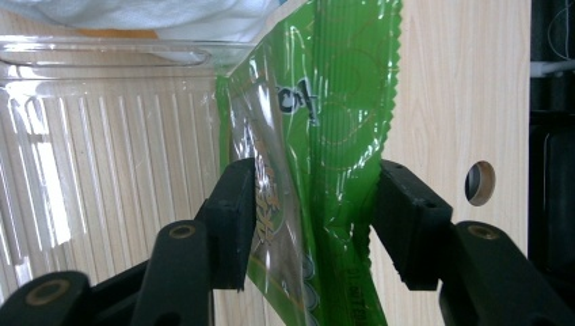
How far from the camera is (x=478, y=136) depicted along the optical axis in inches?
12.05

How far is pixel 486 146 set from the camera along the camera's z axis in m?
0.312

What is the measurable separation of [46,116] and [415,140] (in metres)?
0.280

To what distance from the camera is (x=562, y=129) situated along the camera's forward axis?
732 millimetres

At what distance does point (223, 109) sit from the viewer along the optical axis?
18.6 centimetres

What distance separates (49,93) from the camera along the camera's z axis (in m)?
0.169

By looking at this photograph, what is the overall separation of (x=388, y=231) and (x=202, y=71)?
0.165 meters

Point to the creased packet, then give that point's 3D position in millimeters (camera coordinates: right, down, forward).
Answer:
(326, 102), at (9, -14, 67)

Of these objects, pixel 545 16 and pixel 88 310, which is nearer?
pixel 88 310

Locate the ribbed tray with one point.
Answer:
(102,136)

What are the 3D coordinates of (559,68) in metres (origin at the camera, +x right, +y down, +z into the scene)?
(1.113, -0.384, 1.199)

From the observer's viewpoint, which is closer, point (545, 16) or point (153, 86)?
point (153, 86)

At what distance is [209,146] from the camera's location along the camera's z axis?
20.6 centimetres

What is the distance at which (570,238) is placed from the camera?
2.525 ft

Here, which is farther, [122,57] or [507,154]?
[507,154]

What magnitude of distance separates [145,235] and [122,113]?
0.265 ft

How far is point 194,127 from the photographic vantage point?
0.201 m

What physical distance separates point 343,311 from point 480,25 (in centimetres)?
33.2

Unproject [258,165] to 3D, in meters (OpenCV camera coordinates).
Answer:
(-0.010, 0.001, 0.102)
